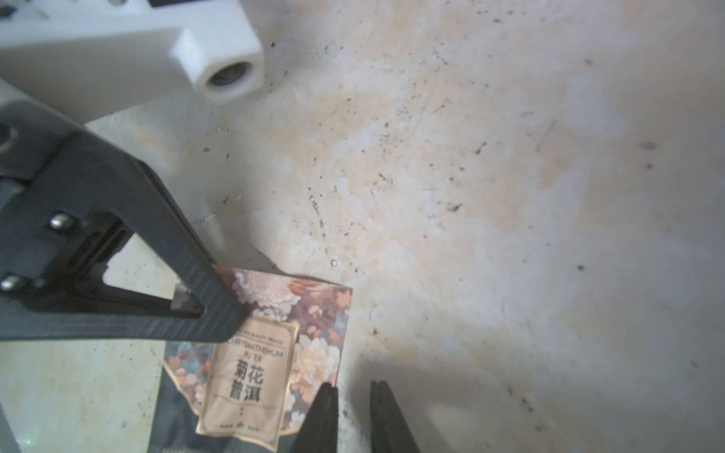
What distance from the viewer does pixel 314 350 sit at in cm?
10.6

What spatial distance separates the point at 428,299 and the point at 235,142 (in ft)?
0.429

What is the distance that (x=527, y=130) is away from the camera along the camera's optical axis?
0.098 metres

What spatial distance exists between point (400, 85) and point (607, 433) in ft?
0.436

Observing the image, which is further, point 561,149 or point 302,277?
point 302,277

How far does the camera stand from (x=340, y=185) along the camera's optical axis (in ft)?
0.392

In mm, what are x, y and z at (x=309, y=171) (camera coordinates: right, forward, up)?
(-26, 127, 24)

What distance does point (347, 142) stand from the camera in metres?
0.123

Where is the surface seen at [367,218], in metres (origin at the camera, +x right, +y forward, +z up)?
(0.002, 0.112, 0.003)

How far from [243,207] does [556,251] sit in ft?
0.450

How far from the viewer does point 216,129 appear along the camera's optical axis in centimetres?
15.7

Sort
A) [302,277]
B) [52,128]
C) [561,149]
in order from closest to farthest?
[52,128]
[561,149]
[302,277]

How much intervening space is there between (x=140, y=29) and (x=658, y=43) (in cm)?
16.6

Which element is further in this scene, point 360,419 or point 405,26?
point 405,26

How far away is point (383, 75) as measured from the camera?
0.124m

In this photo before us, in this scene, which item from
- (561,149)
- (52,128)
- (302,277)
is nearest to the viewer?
(52,128)

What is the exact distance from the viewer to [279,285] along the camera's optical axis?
4.44 inches

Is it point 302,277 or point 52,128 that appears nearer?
point 52,128

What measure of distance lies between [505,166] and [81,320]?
0.153 meters

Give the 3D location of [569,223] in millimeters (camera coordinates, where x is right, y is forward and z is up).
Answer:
(67, 87, 1)

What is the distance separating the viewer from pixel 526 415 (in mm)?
79

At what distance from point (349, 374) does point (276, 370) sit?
0.106 feet

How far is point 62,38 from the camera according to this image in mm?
73
